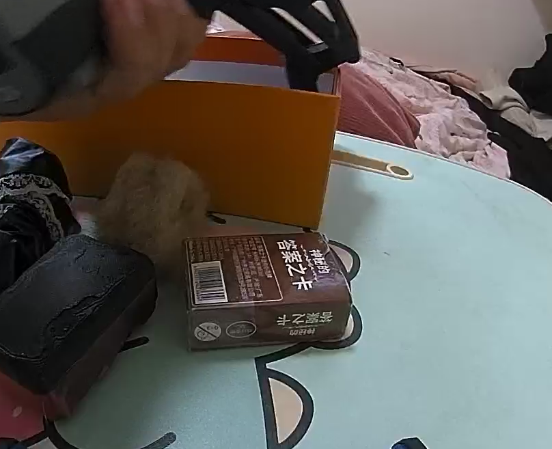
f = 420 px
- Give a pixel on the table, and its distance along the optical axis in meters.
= column 448, row 290, 0.18 m
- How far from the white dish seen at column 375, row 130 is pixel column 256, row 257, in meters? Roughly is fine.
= White dish not found.
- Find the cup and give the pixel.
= Not in view.
